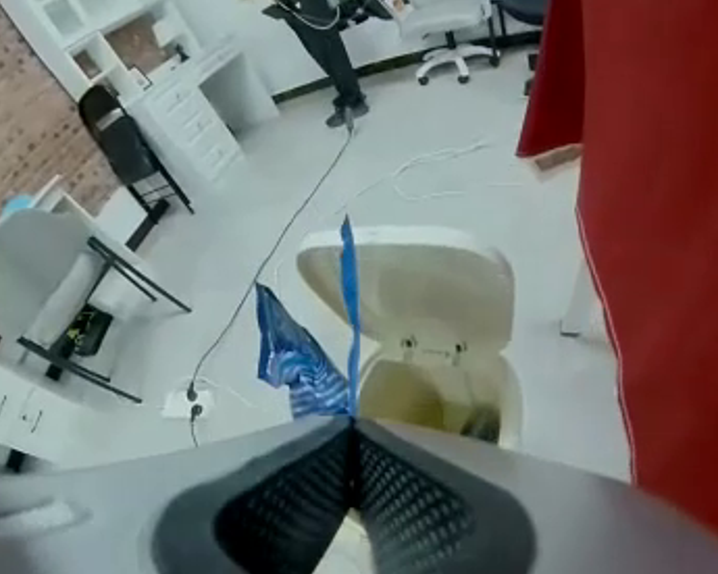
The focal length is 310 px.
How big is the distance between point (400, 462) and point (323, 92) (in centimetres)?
268.3

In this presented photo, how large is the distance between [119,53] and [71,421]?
7.732 ft

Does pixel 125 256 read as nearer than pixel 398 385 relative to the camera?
No

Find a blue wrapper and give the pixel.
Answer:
(290, 344)

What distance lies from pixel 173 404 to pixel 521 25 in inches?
109.38

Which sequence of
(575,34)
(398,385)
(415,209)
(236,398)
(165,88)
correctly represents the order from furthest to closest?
(165,88), (415,209), (236,398), (398,385), (575,34)

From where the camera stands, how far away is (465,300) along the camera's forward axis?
0.238 meters

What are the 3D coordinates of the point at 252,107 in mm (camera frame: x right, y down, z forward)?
(-855, -1446, 2218)

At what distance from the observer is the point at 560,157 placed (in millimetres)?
398

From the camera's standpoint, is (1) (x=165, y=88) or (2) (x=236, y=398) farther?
(1) (x=165, y=88)

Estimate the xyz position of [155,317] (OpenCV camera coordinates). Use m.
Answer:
(-0.980, 0.158, 1.352)

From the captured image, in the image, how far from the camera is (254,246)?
1.349 m

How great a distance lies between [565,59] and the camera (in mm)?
271

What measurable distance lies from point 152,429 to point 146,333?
0.511m

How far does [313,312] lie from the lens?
1.012m

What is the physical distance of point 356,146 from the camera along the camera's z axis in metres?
1.511

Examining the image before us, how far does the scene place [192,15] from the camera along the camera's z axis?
1739 mm

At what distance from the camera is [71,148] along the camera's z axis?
1.430 meters
